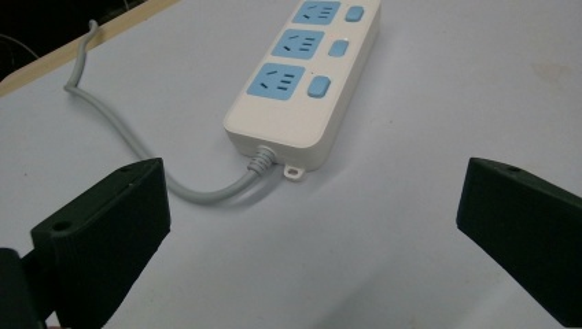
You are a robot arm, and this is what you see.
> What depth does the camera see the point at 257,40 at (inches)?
11.6 in.
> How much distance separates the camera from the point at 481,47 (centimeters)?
23.6 cm.
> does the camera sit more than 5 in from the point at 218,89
Yes.
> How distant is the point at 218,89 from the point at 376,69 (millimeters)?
137 mm.
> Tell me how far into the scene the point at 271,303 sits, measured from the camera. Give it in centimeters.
16.3 cm.
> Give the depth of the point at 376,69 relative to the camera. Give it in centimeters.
24.3 cm.
